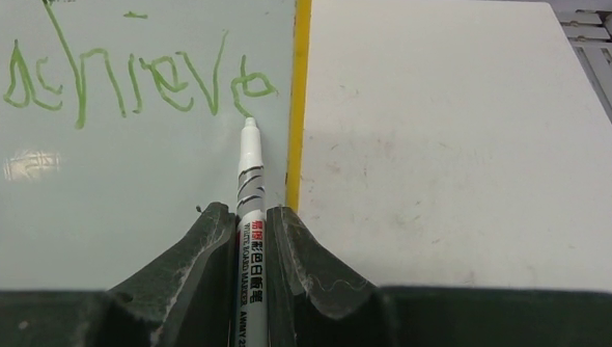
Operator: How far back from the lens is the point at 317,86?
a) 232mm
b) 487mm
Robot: b
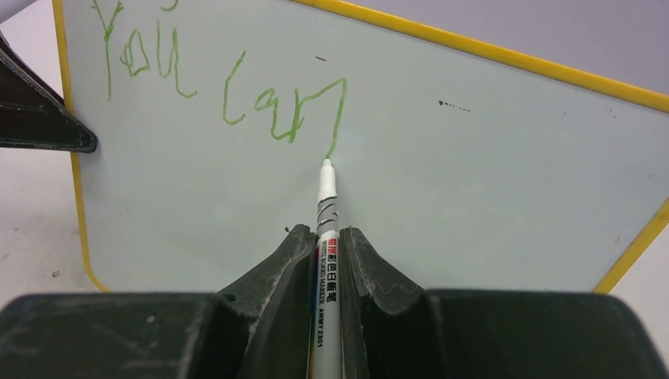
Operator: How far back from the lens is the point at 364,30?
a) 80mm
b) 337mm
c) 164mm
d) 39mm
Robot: c
